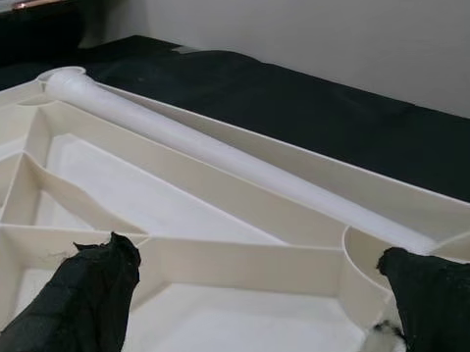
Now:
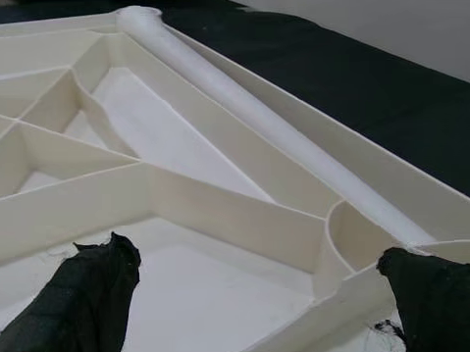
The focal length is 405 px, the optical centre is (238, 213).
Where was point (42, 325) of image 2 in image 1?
on the gripper
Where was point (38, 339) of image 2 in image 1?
on the gripper
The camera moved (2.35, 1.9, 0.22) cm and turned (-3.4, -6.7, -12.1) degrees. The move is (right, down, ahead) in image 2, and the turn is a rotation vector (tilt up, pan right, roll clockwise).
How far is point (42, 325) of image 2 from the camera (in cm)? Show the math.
Match in image 1: it moves with the camera, so can't triangulate
Depth by eye ≈ 6.3 cm
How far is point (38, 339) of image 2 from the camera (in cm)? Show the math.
Match in image 1: it moves with the camera, so can't triangulate
Depth by eye ≈ 6.0 cm
